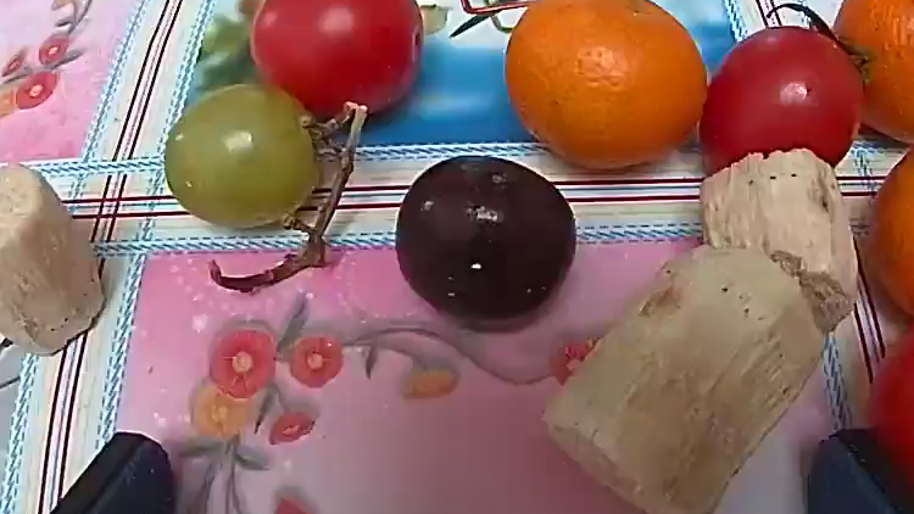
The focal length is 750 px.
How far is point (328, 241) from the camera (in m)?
0.133
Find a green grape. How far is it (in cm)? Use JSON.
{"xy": [238, 161], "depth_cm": 12.0}
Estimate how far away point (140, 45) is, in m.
0.161
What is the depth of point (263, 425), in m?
0.114
